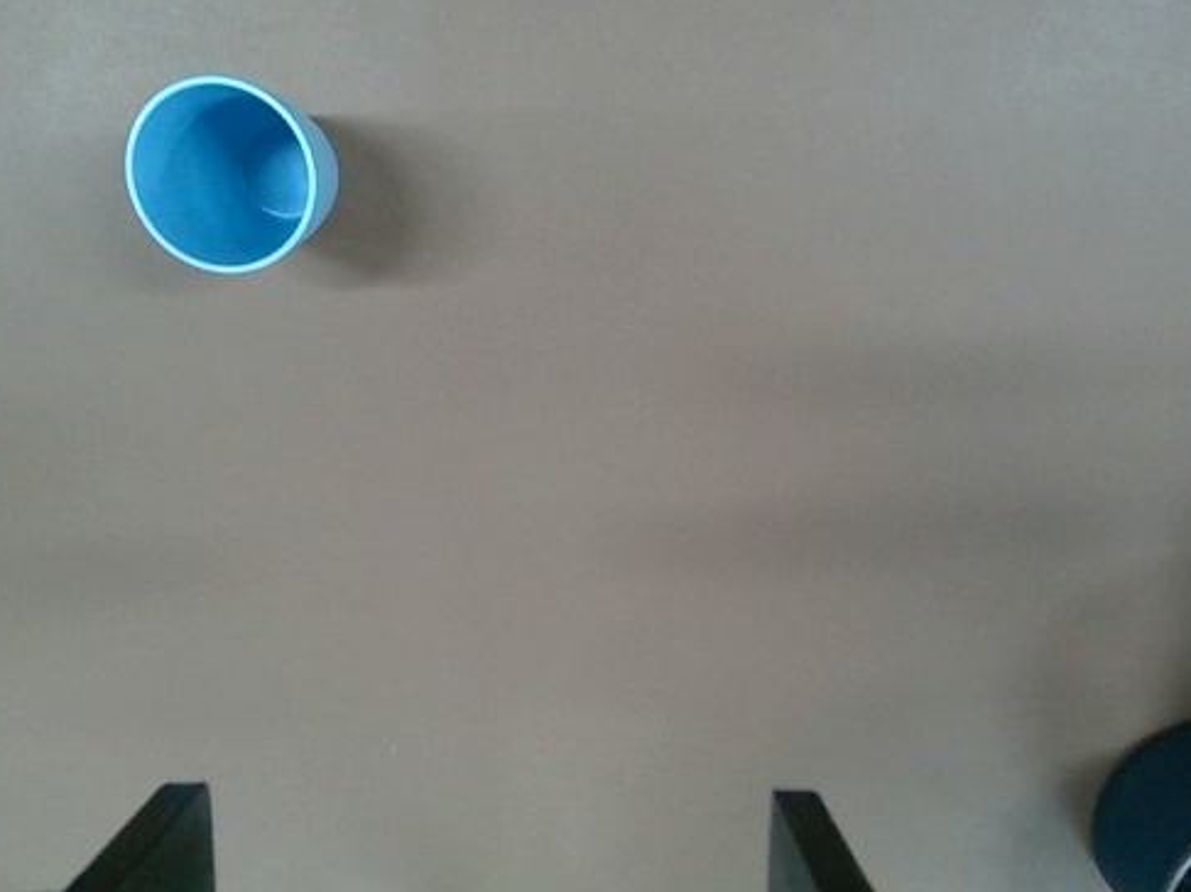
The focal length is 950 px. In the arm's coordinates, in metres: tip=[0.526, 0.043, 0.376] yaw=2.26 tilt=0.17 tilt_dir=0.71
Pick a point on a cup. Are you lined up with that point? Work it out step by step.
Cup: at (231, 170)
Going straight down, the gripper lands at: (532, 381)
Offset right in the picture ≈ -0.151 m
Offset up in the picture ≈ 0.115 m
Picture right, in the arm's axes = (cos(yaw), sin(yaw)) = (cos(2.26), sin(2.26)) = (-0.636, 0.772)
Picture up, in the arm's axes = (-sin(yaw), cos(yaw)) = (-0.772, -0.636)
Move = offset right · picture right + offset up · picture up = -0.151 · (-0.636, 0.772) + 0.115 · (-0.772, -0.636) = (0.007, -0.190) m
Target = tip + move = (0.526, 0.043) + (0.007, -0.190) = (0.533, -0.147) m
Length of the move = √(0.007² + (-0.190)²) = 0.190 m
Lined up (within 0.02 m)? 0.190 ≥ 0.02, so no
